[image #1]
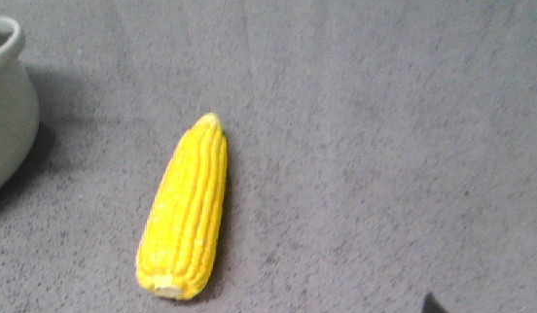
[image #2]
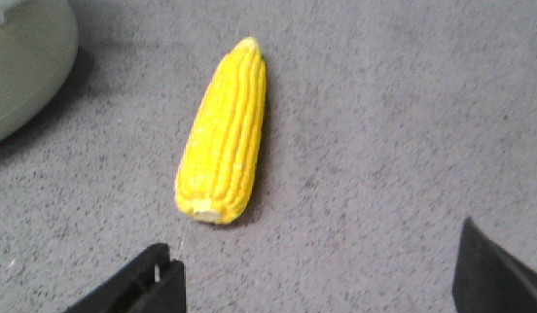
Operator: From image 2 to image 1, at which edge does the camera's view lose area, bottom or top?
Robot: bottom
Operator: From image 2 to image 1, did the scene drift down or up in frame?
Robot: down
